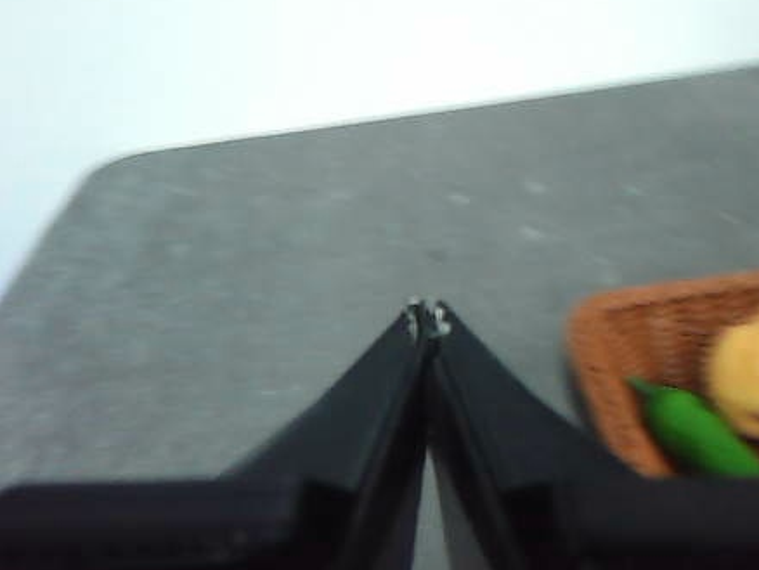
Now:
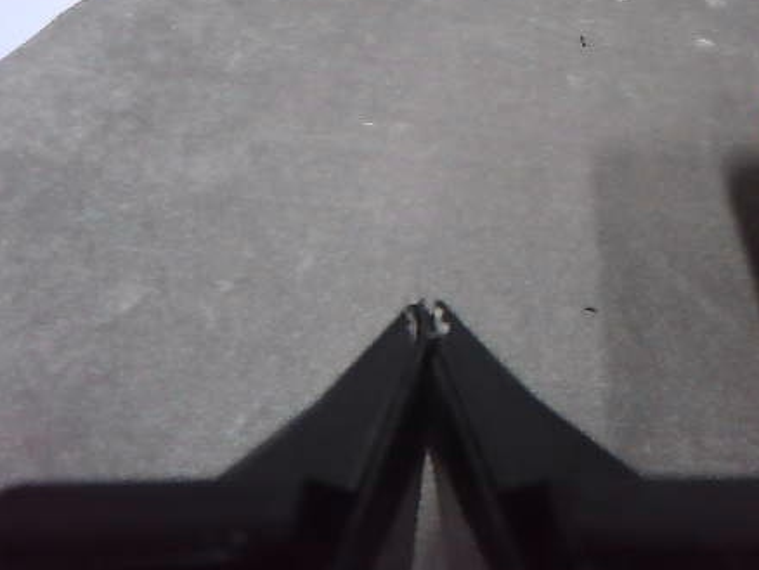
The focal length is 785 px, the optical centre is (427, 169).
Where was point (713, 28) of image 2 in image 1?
[538, 218]
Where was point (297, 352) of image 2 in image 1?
out of view
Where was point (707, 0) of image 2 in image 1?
[531, 187]
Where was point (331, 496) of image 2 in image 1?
on the gripper
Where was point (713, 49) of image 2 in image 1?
[539, 239]
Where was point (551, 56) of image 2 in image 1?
[412, 278]
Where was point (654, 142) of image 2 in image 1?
[504, 350]
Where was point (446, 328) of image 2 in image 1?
on the gripper
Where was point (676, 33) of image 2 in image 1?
[509, 229]
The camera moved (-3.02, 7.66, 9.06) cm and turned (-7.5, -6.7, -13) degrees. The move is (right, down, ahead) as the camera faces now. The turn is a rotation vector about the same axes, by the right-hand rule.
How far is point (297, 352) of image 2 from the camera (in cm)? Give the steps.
Same point in image 1: out of view, so can't triangulate
Estimated depth ≈ 28.1 cm
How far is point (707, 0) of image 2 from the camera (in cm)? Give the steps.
Same point in image 1: (531, 187)
Lens distortion: small
Corrected for the turn = (531, 187) rotated by (7.5, 6.7, 13) degrees = (631, 118)
Parallax in y = 118 − 0 = 118 px
Pixels from centre = 118 − 169 = -51 px
Depth = (focal length × move down − pixels from centre × move ahead) ÷ parallax = (785 × 7.66 − (-51) × 9.06) ÷ 118 = (6013.1 − (-462.06)) ÷ 118 = 6475.16 ÷ 118 = 54.9 cm
